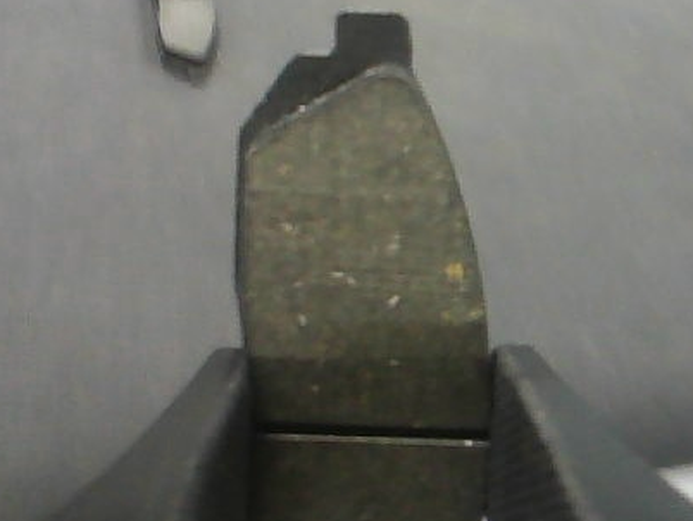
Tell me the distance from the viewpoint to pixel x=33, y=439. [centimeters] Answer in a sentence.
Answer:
The z-distance from the camera to pixel x=33, y=439 is 35.8 cm.
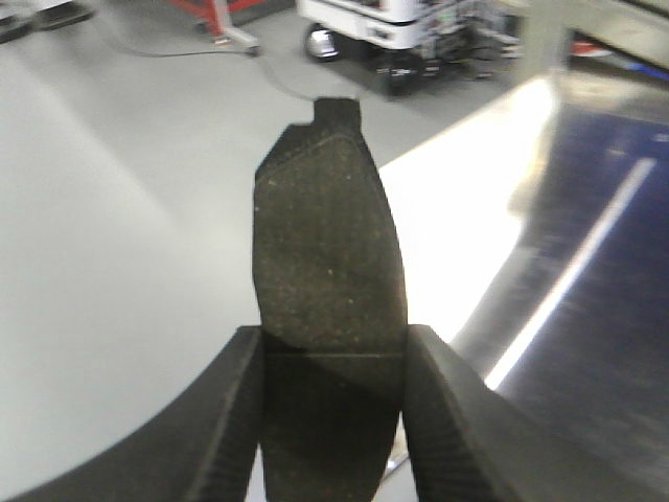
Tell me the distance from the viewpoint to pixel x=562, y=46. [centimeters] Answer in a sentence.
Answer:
The z-distance from the camera to pixel x=562, y=46 is 70.4 cm.
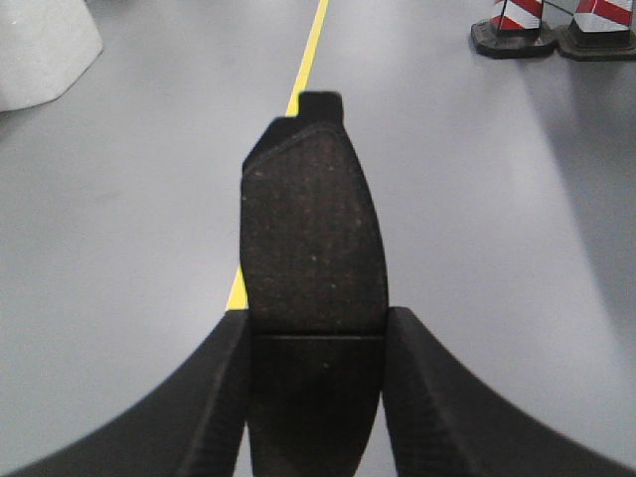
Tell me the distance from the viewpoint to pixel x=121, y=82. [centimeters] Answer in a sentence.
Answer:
The z-distance from the camera to pixel x=121, y=82 is 246.9 cm.
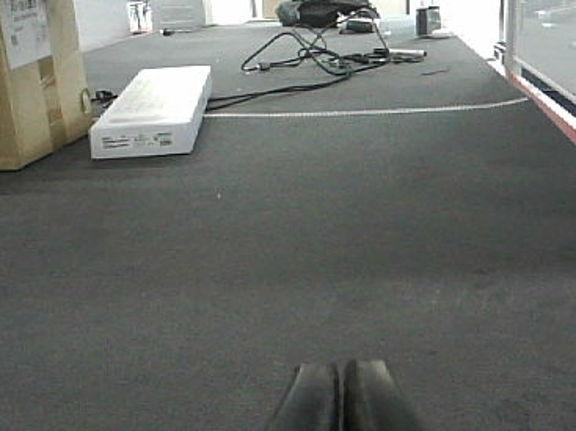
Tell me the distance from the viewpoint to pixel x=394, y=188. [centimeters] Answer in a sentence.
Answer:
The z-distance from the camera to pixel x=394, y=188 is 90.3 cm.
